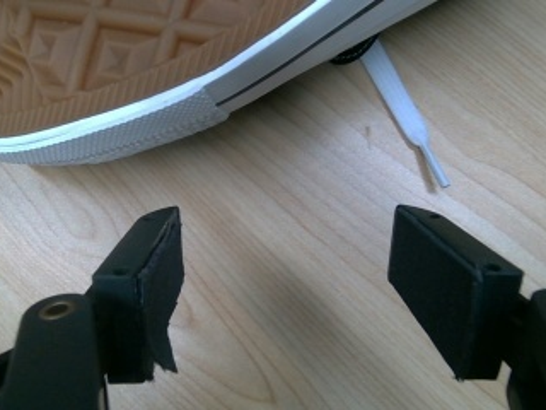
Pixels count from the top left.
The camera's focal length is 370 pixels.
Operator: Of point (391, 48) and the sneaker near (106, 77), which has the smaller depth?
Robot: The sneaker near (106, 77)
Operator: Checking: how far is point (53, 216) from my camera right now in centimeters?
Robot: 13.9 centimetres
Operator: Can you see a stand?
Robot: No
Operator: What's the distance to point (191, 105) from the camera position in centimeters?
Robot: 9.6 centimetres
